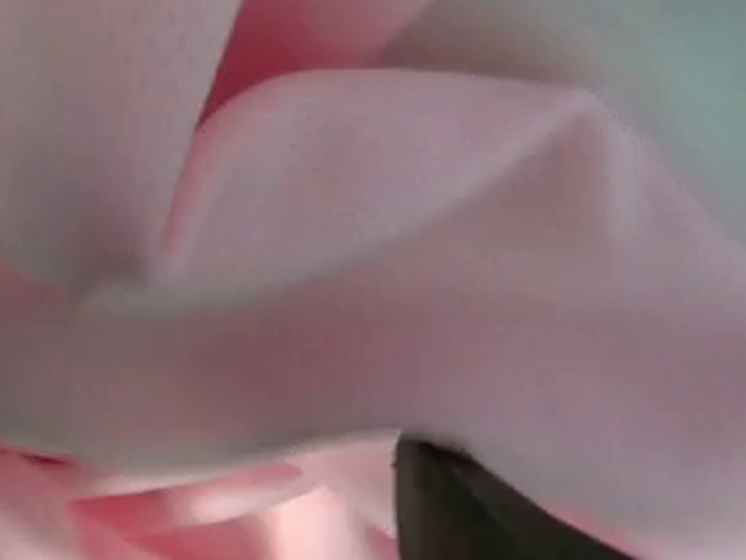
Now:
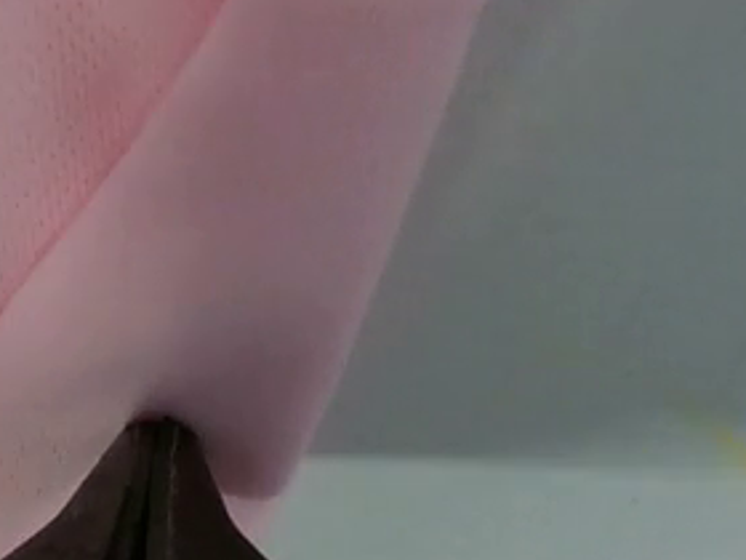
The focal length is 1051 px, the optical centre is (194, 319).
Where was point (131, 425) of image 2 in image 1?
moved
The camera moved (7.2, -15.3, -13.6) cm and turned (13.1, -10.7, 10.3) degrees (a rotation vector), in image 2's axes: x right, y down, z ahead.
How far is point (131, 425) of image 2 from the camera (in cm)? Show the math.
Match in image 1: it moved, so can't triangulate
Estimated depth ≈ 14.0 cm
